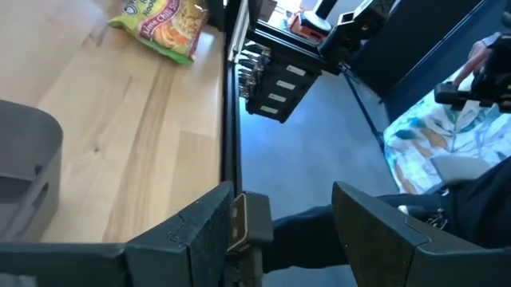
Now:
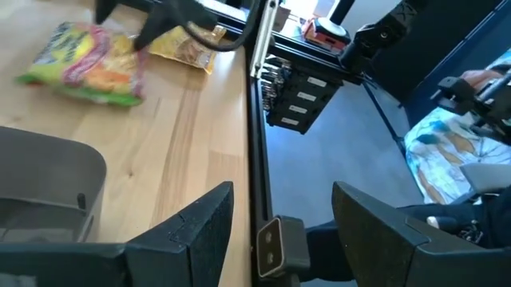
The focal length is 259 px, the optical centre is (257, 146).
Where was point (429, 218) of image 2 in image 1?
[400, 207]
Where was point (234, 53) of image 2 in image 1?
[213, 38]
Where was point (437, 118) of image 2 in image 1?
[414, 114]
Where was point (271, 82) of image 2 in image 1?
[251, 69]
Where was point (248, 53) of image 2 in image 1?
[227, 38]
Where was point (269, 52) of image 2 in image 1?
[249, 37]
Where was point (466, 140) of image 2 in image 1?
[440, 136]
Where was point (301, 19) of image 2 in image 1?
[287, 12]
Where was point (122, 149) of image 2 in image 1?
[88, 125]
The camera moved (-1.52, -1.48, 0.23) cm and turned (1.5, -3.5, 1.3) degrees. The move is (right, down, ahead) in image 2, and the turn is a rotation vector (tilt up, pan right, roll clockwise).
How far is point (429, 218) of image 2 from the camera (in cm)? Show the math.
In image 1: (400, 207)
Lens distortion: small
With the camera's turn undone = (400, 207) rotated by (-1.5, 3.5, -1.3) degrees = (424, 213)
Shift in x = 424 - 429 = -5 px, too small to triangulate
Depth by eye ≈ 69.7 cm
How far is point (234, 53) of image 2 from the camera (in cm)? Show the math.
In image 1: (213, 38)
Lens distortion: small
With the camera's turn undone = (213, 38) rotated by (-1.5, 3.5, -1.3) degrees = (227, 48)
Shift in x = 227 - 234 = -7 px, too small to triangulate
Depth by eye ≈ 50.0 cm
